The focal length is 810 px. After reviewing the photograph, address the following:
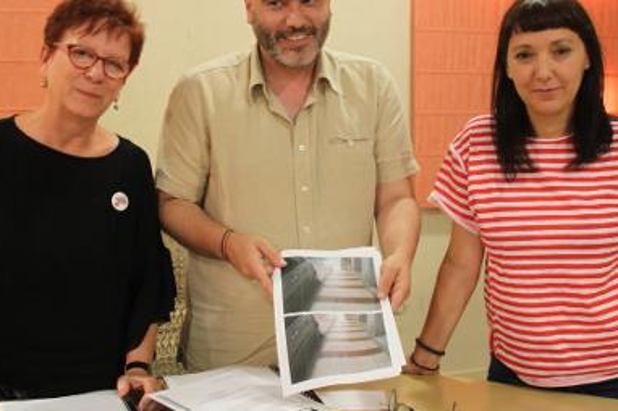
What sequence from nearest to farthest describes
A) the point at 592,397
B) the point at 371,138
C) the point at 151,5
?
1. the point at 592,397
2. the point at 371,138
3. the point at 151,5

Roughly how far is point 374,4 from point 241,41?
63cm

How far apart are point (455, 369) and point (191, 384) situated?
8.39 ft

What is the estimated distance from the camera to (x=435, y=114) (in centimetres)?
364

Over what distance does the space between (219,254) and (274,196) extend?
20cm

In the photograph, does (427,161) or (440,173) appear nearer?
(440,173)

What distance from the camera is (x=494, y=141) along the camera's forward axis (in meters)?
1.67

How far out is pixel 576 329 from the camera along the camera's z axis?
1589mm

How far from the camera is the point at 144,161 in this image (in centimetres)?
174

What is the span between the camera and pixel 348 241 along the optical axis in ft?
6.31

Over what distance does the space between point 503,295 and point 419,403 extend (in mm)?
279

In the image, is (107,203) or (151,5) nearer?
(107,203)

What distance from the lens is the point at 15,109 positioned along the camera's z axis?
3.11 meters

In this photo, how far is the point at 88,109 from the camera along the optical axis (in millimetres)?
1620

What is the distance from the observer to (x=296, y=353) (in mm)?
1407

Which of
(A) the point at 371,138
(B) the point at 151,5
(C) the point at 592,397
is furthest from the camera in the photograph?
(B) the point at 151,5

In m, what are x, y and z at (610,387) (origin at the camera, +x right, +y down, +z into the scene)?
(0.61, 0.37, 1.63)

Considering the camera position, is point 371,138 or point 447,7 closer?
point 371,138

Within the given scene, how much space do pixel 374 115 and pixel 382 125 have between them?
31 millimetres

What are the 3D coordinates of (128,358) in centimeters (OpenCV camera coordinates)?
(-37, 31, 167)

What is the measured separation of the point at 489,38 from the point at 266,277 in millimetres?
2464

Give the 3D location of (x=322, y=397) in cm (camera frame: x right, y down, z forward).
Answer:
(3, 37, 158)

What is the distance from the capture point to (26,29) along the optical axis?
3087 mm
